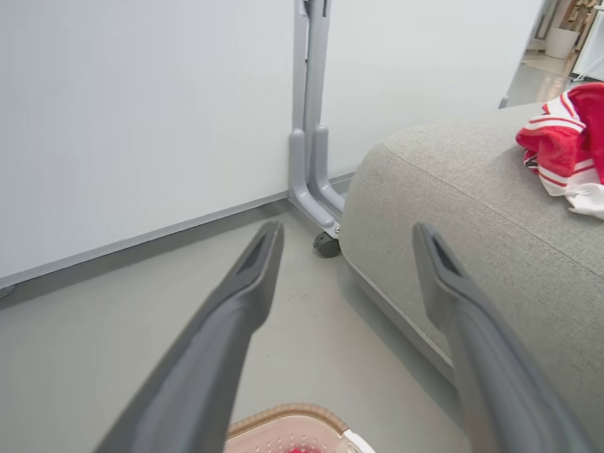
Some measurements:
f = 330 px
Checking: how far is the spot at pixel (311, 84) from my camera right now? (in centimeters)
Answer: 68.9 cm.
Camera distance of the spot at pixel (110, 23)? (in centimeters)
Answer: 45.8 cm.
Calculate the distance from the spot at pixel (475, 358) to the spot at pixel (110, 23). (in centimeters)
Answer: 58.5 cm.
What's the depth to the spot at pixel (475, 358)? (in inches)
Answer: 2.5 in.
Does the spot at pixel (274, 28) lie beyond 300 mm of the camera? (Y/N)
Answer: Y.
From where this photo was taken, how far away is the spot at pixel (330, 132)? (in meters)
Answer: 0.791 m.
